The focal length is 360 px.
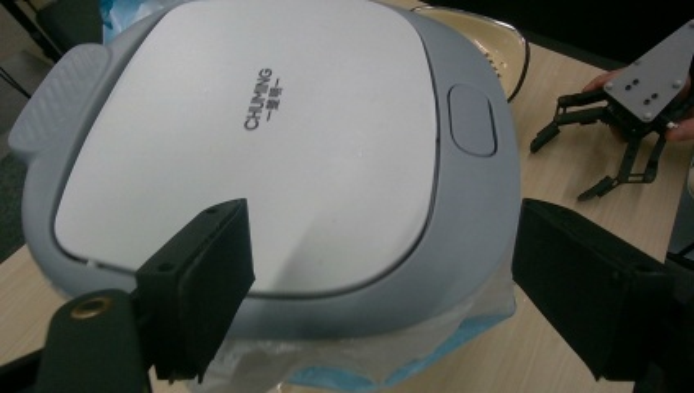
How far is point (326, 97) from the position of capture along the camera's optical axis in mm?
163

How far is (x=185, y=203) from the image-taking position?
0.136m

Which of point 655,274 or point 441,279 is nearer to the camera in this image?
point 655,274

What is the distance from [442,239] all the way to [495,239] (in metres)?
0.021

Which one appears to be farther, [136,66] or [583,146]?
[583,146]

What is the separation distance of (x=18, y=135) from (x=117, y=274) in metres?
0.083

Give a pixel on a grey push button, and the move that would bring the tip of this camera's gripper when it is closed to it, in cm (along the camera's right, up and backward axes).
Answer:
(472, 120), offset (4.6, 4.1, -4.4)

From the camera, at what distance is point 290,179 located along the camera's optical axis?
144 mm

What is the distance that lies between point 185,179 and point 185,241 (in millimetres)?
81

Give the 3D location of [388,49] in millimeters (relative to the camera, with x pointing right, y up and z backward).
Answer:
(21, 74, -178)

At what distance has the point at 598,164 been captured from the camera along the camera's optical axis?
44.1 cm

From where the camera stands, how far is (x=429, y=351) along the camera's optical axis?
145mm

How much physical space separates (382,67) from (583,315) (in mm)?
134

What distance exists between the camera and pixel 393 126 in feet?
0.504

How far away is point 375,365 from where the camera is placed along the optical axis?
0.474 ft

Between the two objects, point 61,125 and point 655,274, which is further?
point 61,125

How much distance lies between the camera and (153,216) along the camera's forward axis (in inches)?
5.26

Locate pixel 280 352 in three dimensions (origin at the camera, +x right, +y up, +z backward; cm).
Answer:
(-2.4, -5.7, -12.9)
